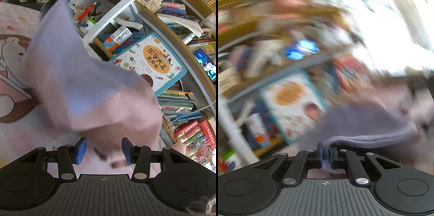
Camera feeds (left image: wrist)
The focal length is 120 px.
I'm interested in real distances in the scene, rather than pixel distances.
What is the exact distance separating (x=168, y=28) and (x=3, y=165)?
61.8cm

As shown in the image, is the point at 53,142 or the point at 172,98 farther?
the point at 172,98

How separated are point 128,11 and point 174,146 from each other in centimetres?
69.9

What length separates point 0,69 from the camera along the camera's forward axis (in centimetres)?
12.2

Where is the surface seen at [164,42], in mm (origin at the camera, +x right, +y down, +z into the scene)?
(256, -293, 460)

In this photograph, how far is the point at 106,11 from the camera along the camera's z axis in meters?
0.730

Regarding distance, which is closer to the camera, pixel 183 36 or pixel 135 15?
pixel 183 36

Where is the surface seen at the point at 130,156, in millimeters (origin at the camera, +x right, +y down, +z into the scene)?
(19, 40, 96)

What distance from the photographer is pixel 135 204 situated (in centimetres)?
3.7

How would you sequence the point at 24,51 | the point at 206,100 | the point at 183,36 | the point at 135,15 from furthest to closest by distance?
the point at 135,15 → the point at 206,100 → the point at 183,36 → the point at 24,51

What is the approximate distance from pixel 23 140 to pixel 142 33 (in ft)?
2.095

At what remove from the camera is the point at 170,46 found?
50.7 centimetres

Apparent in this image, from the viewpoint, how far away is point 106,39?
57.0 cm

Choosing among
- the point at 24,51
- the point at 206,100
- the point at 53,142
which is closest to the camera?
the point at 53,142

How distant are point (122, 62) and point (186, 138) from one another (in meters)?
0.478

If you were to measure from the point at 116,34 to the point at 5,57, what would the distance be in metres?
0.489

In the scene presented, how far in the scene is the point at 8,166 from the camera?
0.049 metres

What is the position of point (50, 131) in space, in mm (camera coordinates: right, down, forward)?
(-71, 29, 141)

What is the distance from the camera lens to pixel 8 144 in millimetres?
90

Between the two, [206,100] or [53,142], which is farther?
[206,100]

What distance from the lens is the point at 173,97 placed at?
0.523 metres

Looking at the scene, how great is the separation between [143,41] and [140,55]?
2.85 inches

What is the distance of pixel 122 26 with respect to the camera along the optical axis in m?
0.484
